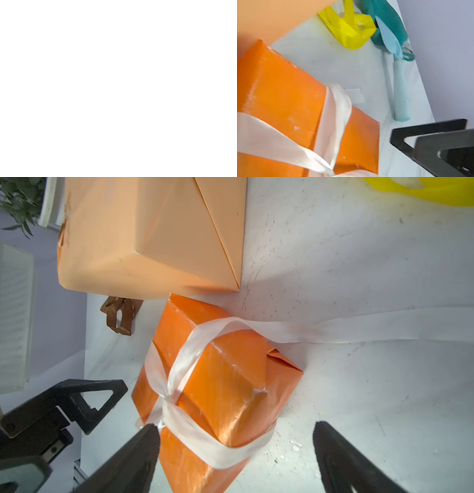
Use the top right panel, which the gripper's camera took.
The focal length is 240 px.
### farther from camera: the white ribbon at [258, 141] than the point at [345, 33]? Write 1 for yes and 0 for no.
0

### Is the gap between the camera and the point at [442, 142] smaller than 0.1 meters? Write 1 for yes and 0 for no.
0

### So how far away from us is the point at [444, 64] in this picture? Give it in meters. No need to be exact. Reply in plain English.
The distance between the lens and the point at [444, 64] is 0.68 meters.

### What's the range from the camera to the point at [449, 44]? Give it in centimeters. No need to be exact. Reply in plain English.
From the viewpoint of this photo, the point at [449, 44] is 67 centimeters away.

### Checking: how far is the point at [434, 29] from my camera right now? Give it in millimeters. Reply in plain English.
The z-distance from the camera to the point at [434, 29] is 680 millimeters.

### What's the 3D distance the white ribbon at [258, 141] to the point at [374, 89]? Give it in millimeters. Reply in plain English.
The white ribbon at [258, 141] and the point at [374, 89] sit about 311 millimeters from each other.

